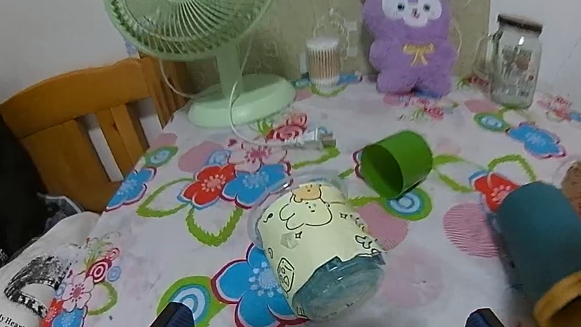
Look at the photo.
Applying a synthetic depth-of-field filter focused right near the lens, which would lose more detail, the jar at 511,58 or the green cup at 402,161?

the jar

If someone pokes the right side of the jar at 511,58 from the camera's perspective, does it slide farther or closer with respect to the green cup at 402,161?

closer

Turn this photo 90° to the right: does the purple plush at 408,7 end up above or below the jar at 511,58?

above

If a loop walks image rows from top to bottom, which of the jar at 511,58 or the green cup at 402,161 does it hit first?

the jar

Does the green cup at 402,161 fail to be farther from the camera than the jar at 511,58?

yes

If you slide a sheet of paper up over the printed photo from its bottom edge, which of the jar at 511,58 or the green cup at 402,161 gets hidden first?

the green cup

